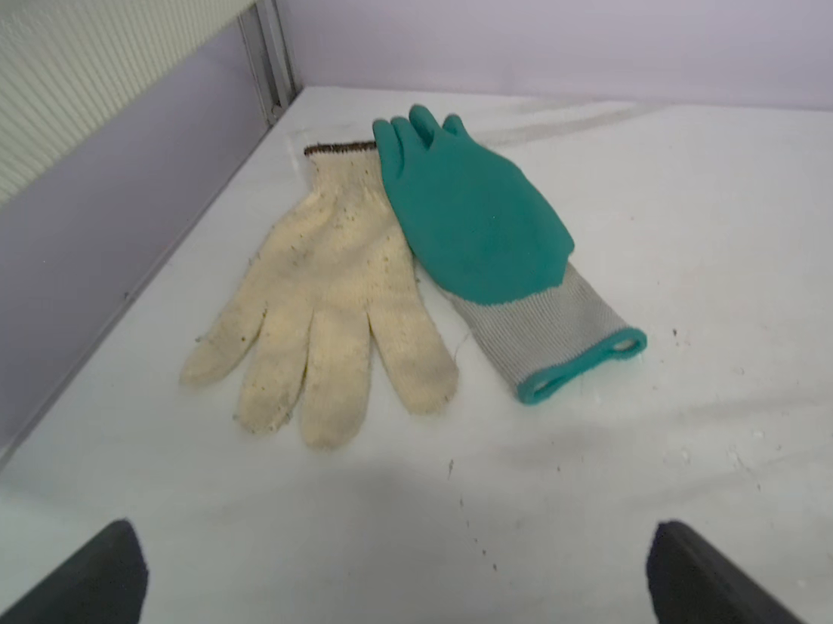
Query: left/right distance from the fingertips to the green glove located at (475, 216)
(Unit: meters) Round it.
Result: 0.04m to the right or so.
Query: What's the distance from my viewpoint to the cream glove located at (325, 302) in meters? Round it.
Result: That's 0.27m.
Query: tcp to the green glove located at (475, 216) along the approach axis, how far
(Unit: meters) Round it.
Result: Approx. 0.20m.
Query: sideways offset the cream glove located at (325, 302) vs gripper
(Unit: meters) Round it.
Result: Looks like 0.04m to the left.
